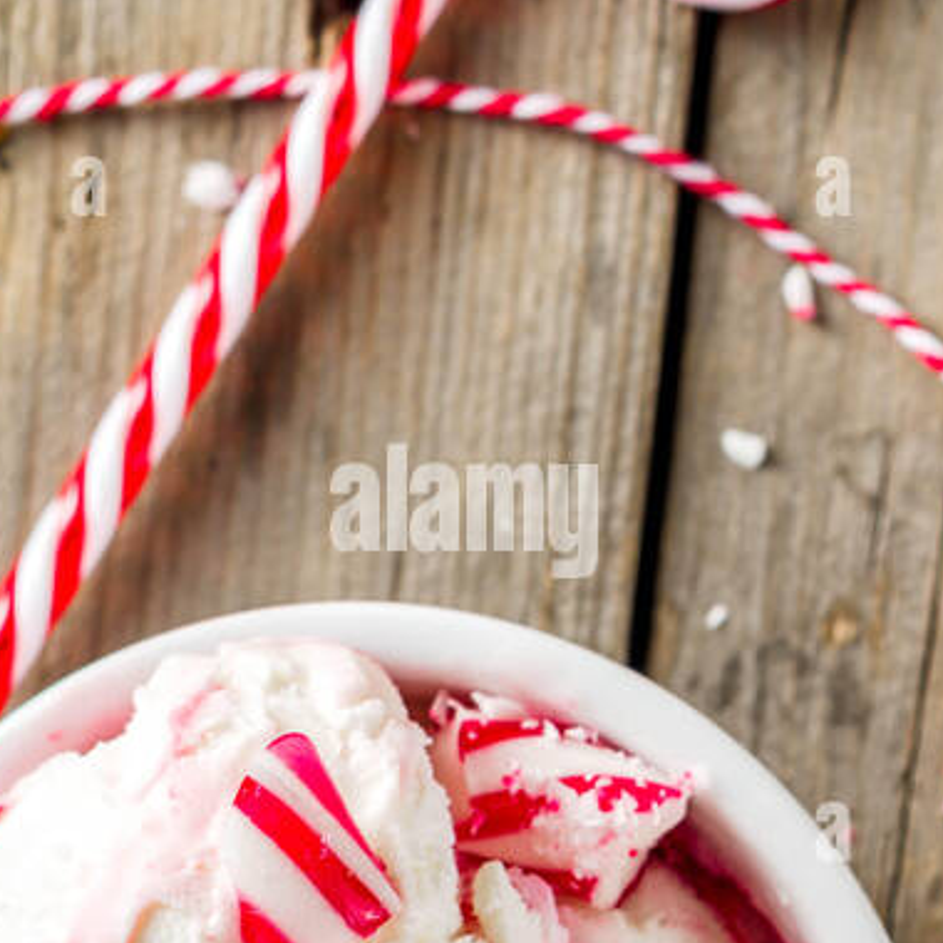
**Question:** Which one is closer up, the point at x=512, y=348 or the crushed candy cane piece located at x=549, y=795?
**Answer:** The crushed candy cane piece located at x=549, y=795.

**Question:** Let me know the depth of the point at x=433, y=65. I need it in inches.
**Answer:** Approximately 12.5 inches.

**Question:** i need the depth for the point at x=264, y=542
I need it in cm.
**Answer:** Approximately 31.5 centimetres.

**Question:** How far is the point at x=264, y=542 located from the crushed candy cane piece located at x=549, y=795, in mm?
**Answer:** Approximately 63 millimetres.

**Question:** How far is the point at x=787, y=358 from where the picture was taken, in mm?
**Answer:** Approximately 316 millimetres.

